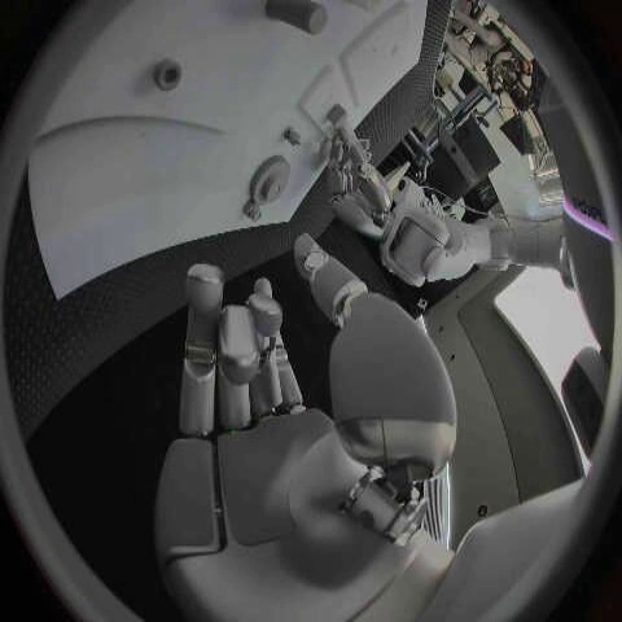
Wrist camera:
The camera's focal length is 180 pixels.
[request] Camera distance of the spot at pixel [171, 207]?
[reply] 11.8 cm
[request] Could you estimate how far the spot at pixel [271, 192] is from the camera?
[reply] 19.9 cm
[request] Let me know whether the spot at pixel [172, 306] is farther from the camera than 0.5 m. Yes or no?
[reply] no
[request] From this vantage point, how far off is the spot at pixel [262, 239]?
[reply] 35.1 cm
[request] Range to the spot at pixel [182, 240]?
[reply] 15.7 cm
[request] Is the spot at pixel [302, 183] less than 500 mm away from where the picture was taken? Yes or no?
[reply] yes
